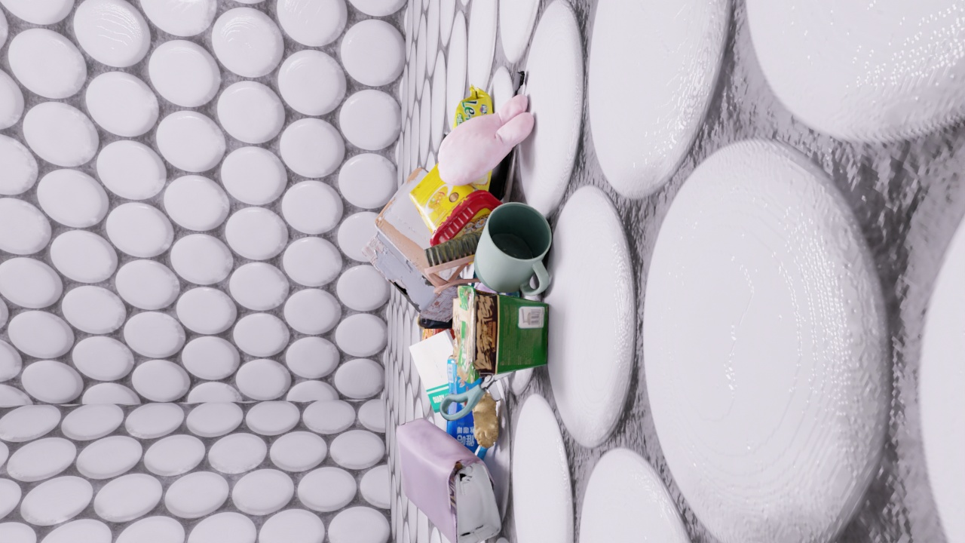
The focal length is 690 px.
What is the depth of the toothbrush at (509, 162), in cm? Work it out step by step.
Edge pixels: (513, 72), (498, 199)
True size parallel to the image plane ≈ 19.3 cm
Apparent size = √((513 − 498)² + (199 − 72)²) = 128 px
Distance from the camera = focal length × true size / apparent size = 690 × 19.3 / 128 = 104.0 cm
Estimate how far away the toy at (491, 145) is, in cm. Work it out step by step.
Edge pixels: (439, 176), (528, 102)
True size parallel to the image plane ≈ 16.4 cm
Apparent size = √((528 − 439)² + (176 − 102)²) = 116 px
Distance from the camera = focal length × true size / apparent size = 690 × 16.4 / 116 = 97.6 cm
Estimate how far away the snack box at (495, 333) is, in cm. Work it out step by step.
Edge pixels: (469, 286), (469, 381)
True size parallel to the image plane ≈ 12.1 cm
Apparent size = 381 − 286 = 95 px
Distance from the camera = focal length × true size / apparent size = 690 × 12.1 / 95 = 87.9 cm
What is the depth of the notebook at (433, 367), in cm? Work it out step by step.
Edge pixels: (411, 344), (438, 411)
True size parallel to the image plane ≈ 14.1 cm
Apparent size = √((438 − 411)² + (411 − 344)²) = 72 px
Distance from the camera = focal length × true size / apparent size = 690 × 14.1 / 72 = 135.1 cm
